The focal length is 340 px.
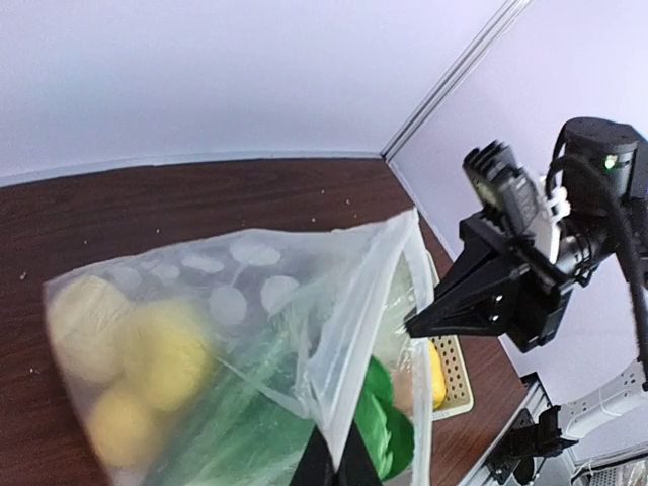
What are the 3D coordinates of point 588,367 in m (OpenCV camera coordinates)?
(0.598, 0.265, 0.610)

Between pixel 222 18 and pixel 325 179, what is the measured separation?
0.396 meters

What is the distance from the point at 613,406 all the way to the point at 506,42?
774 millimetres

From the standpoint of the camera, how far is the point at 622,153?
0.541ft

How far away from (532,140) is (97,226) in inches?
33.03

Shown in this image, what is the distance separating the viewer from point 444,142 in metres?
0.806

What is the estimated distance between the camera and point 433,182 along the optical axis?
84.5 cm

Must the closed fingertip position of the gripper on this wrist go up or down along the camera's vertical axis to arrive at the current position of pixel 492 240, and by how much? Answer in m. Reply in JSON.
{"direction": "up", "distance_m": 0.062}

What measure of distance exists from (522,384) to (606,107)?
0.642 meters

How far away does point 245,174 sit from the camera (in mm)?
605

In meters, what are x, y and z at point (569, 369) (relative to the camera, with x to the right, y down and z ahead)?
(0.568, 0.278, 0.649)

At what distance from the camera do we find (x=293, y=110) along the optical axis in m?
0.626

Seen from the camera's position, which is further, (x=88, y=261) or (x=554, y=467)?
(x=554, y=467)

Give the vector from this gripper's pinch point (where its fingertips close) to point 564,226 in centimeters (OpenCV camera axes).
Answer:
(17.5, -7.3, 12.5)

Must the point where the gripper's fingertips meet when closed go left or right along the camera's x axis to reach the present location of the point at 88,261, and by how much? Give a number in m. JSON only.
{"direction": "left", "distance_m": 0.327}

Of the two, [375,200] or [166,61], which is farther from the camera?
[375,200]

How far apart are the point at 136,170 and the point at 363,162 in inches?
21.05

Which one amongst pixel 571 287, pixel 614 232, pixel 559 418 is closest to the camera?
pixel 571 287

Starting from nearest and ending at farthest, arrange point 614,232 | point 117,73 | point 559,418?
point 614,232 < point 117,73 < point 559,418

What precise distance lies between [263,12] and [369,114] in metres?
0.391

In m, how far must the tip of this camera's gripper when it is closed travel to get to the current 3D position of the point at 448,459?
0.524

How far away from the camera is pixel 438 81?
0.752m

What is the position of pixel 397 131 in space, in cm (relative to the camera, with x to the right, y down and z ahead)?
(17.4, -32.8, 86.5)

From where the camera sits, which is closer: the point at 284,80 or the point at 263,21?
the point at 263,21

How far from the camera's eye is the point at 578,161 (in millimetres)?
188

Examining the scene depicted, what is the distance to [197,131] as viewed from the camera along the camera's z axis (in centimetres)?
54.5

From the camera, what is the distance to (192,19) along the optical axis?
36.4cm
